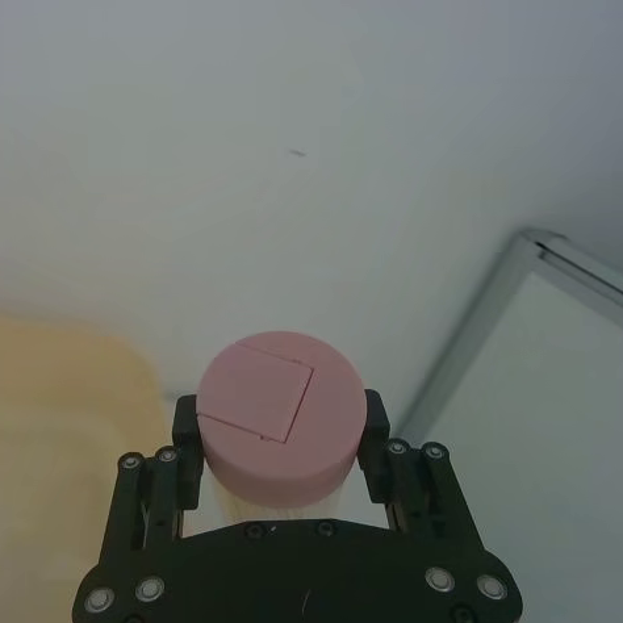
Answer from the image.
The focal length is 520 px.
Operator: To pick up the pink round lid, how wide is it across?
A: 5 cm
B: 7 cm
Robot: A
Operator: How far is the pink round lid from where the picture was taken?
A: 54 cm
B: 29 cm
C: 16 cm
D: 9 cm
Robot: C
